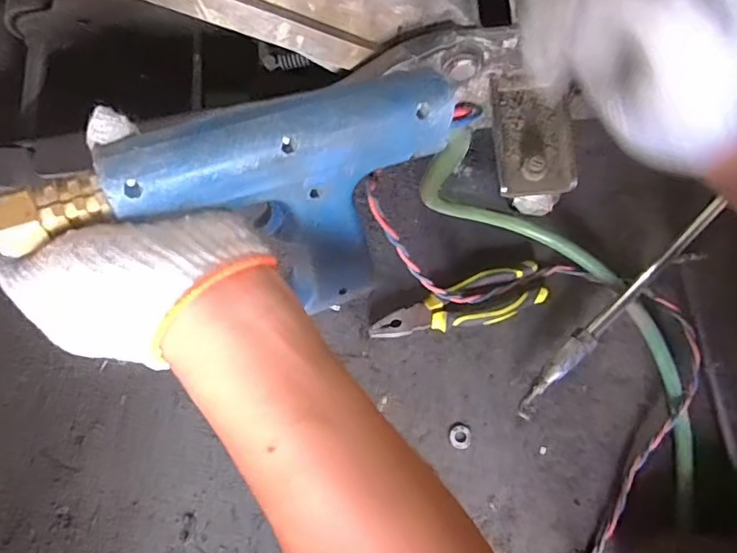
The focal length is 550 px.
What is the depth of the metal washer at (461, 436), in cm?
59.1
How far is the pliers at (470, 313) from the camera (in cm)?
61.7
